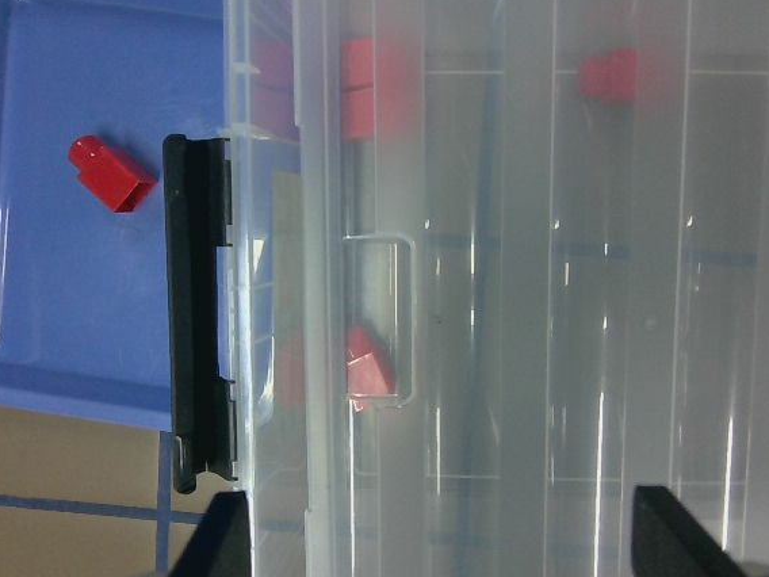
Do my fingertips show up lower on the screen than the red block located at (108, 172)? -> Yep
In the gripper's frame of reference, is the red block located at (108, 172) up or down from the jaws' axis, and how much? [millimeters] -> Up: 98 mm
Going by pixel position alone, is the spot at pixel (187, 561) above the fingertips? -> Nope
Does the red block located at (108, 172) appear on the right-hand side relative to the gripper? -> Nope
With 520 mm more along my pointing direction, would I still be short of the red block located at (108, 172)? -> Nope
